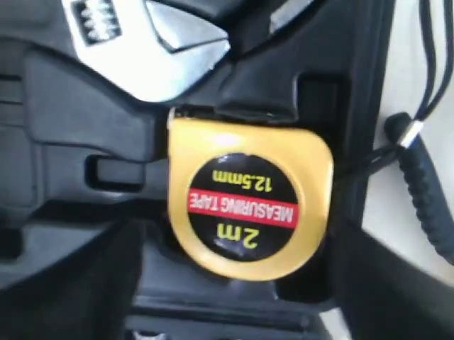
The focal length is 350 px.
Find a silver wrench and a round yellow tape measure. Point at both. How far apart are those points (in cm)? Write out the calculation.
Silver wrench: pixel (156, 42), depth ≈ 12.3 cm
Round yellow tape measure: pixel (249, 201), depth ≈ 12.7 cm
Offset across the image ≈ 6.5 cm
Depth offset = 12.7 - 12.3 = 0.4 cm
Distance = √(offset across the image² + depth offset²) = √(6.5² + 0.4²) = 6.5 cm
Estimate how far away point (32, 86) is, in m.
0.13
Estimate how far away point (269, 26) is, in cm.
12.1
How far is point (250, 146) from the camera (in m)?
0.12
